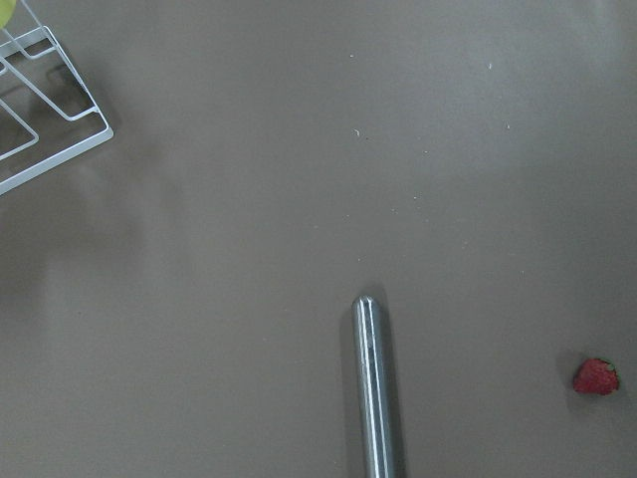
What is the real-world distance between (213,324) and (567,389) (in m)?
0.31

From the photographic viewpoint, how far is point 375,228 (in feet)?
1.39

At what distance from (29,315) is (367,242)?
29.1cm

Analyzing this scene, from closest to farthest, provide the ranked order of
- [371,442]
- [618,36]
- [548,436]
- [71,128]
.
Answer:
1. [371,442]
2. [548,436]
3. [71,128]
4. [618,36]

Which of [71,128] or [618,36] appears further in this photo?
[618,36]

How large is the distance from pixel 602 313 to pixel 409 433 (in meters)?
0.21

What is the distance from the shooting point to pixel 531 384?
40.0cm

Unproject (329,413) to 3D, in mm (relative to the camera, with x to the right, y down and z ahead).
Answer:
(9, 141, 380)

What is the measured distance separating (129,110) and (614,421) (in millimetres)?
516

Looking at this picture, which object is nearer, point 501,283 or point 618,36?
point 501,283

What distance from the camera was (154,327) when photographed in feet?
1.26

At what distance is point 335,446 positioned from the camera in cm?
37.4

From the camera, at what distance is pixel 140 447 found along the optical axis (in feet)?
1.18

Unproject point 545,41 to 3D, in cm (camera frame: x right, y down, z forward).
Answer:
(24.4, -21.5, 49.6)

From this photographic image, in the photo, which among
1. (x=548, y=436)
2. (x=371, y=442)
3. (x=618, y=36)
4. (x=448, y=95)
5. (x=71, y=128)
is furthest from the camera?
(x=618, y=36)

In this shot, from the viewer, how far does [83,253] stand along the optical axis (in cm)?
39.5

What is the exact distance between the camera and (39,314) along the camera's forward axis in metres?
0.38

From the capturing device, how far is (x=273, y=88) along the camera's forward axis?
45.2 centimetres

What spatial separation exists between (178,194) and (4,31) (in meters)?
0.21

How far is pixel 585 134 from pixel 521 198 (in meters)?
0.10

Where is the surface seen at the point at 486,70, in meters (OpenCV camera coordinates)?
(0.173, -0.178, 0.479)

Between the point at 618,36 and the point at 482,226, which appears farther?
the point at 618,36

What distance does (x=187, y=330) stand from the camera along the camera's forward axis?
1.267ft
